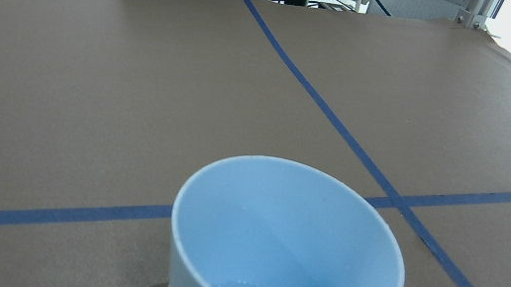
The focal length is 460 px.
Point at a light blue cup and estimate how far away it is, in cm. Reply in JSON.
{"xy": [287, 272], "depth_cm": 19.5}
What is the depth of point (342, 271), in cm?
17.4
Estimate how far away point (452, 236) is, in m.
0.29
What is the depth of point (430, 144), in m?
0.39
